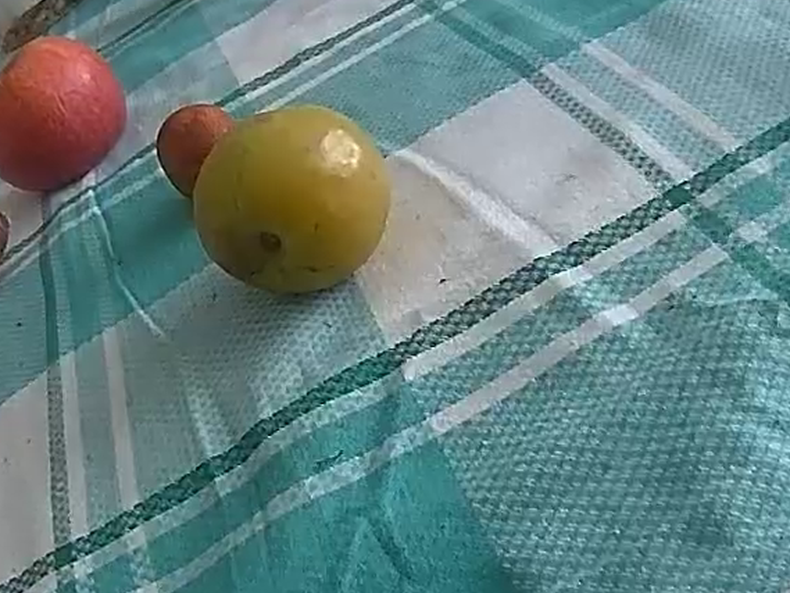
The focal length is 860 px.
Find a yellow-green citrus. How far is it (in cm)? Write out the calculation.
Position in the image: (292, 199)
Edge pixels: (196, 225), (386, 177)
Span in the image = √((386 − 196)² + (225 − 177)²) = 196 px
True span ≈ 5.0 cm
Depth = focal length × true span ÷ span in the image = 860 × 5.0 ÷ 196 = 21.9 cm
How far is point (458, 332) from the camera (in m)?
0.197
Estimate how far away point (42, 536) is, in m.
0.214
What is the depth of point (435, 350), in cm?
19.7
